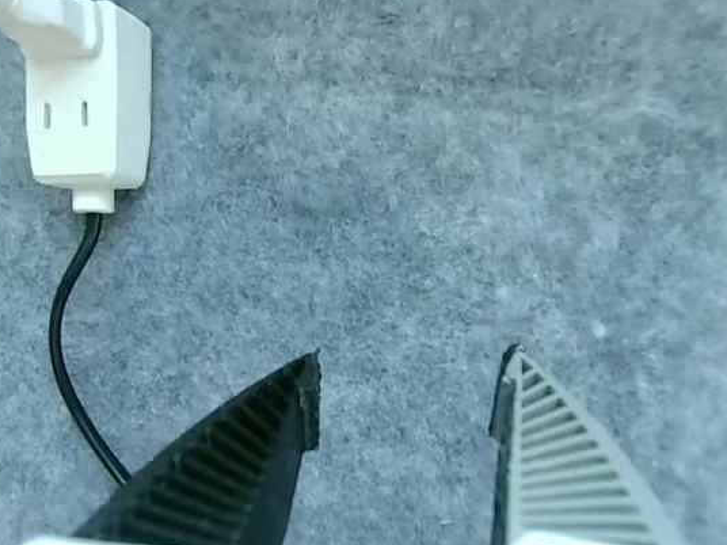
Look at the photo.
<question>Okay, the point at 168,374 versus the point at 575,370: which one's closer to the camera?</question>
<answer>Closer: the point at 575,370</answer>
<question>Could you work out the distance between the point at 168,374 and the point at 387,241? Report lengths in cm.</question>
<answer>Somewhere around 7.8 centimeters.</answer>
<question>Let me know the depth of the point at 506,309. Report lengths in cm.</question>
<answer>It's about 15.6 centimeters away.</answer>
